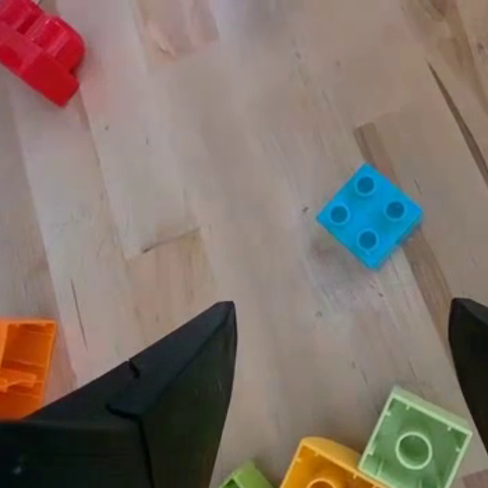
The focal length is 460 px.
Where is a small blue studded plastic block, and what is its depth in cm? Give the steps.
Pixel: (371, 216)
Edge pixels: (340, 189), (400, 243)
Apparent span = √((400 − 340)² + (243 − 189)²) = 81 px
True span ≈ 3.3 cm
Depth = focal length × true span / apparent span = 460 × 3.3 / 81 = 18.7 cm
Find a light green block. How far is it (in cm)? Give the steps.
Pixel: (417, 445)
Edge pixels: (375, 428), (457, 469)
Apparent span = √((457 − 375)² + (469 − 428)²) = 92 px
True span ≈ 3.2 cm
Depth = focal length × true span / apparent span = 460 × 3.2 / 92 = 16.0 cm
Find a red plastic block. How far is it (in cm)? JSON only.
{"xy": [24, 36], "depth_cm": 23.9}
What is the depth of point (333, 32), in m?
0.22
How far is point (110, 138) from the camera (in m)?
0.25
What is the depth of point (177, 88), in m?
0.24
